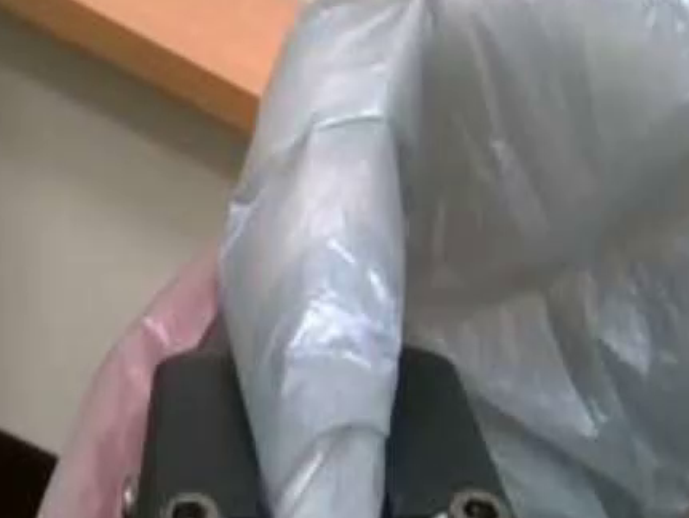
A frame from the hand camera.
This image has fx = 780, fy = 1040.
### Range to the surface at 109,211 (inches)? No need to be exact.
About 13 inches

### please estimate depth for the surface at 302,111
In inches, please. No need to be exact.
About 5 inches

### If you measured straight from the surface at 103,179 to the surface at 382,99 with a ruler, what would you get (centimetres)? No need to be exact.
About 23 centimetres

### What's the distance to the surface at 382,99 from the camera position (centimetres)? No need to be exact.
About 12 centimetres

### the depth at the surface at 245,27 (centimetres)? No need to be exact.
About 42 centimetres

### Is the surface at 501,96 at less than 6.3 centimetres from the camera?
No

